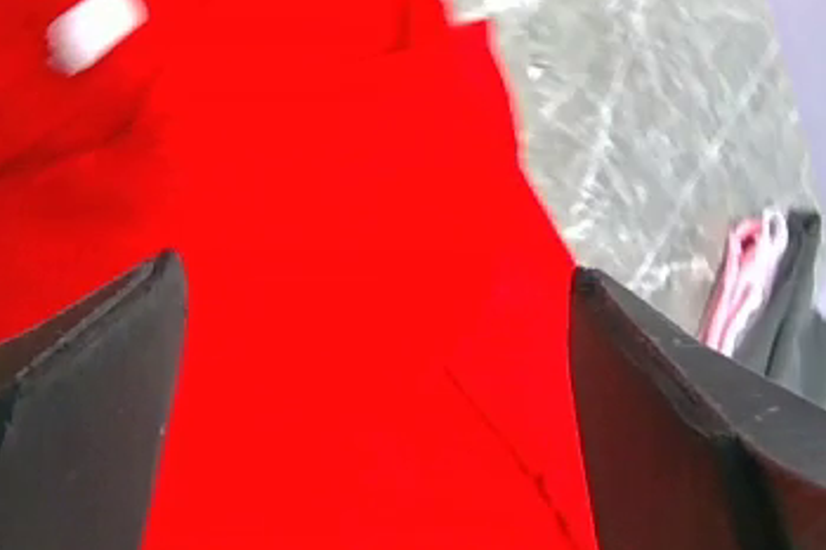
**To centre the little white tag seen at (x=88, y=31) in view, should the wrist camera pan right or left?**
left

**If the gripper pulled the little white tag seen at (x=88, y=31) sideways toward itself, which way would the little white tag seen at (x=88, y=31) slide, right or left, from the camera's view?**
right

